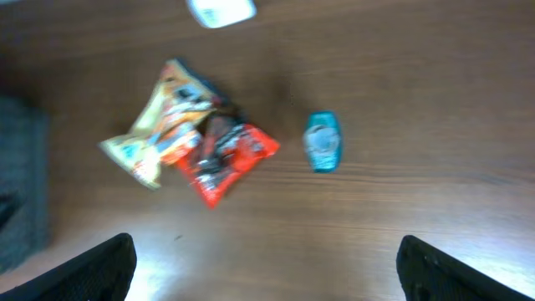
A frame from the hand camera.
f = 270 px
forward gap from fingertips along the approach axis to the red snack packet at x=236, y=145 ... 330 mm
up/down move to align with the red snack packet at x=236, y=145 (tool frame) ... Down 106 mm
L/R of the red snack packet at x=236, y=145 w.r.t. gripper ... Left
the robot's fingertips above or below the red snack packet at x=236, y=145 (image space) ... Below
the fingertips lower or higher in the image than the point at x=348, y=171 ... Lower
